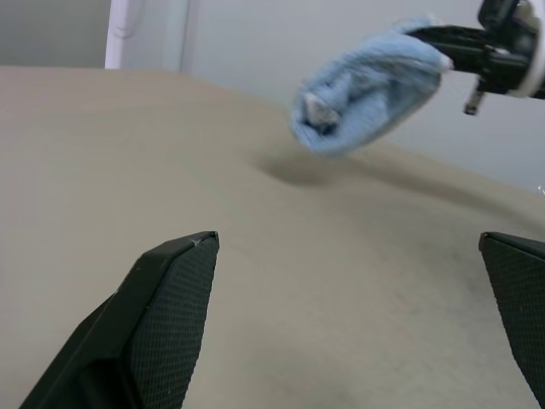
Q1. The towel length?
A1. 14.1 cm

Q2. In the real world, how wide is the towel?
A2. 7.2 cm

